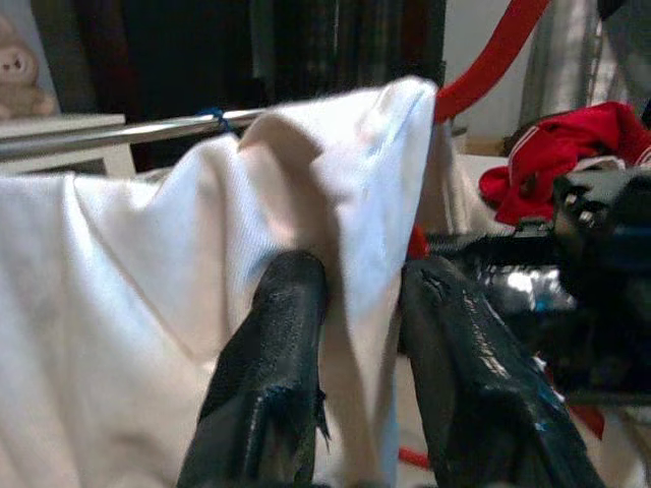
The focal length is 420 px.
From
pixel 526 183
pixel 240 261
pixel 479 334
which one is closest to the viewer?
pixel 479 334

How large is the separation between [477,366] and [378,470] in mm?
55

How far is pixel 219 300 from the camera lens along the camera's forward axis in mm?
98

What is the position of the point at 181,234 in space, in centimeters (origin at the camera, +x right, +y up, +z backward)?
(-3.5, 0.3, -9.6)

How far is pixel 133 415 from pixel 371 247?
0.069 m

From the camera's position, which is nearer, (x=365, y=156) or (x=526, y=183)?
(x=365, y=156)

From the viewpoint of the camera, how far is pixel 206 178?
0.095m

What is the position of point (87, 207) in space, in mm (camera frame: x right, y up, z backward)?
(-58, 9, -97)

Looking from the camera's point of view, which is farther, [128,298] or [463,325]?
[128,298]

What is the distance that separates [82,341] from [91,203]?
0.034m

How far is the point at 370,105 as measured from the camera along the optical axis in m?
0.093

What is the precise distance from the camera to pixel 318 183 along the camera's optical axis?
0.271 ft

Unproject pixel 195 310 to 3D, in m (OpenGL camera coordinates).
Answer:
(-0.032, -0.015, -0.098)

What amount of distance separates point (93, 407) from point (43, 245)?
0.042 m

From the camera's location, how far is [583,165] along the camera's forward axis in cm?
66.1

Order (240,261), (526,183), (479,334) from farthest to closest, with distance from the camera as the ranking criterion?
(526,183)
(240,261)
(479,334)

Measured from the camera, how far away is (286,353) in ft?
0.206

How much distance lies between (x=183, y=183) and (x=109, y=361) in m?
0.046

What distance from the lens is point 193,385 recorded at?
9.7 cm

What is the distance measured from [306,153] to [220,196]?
2.3cm

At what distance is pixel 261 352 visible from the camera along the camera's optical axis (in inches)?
2.48

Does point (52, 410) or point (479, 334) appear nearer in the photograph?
point (479, 334)

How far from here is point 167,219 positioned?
0.094 meters
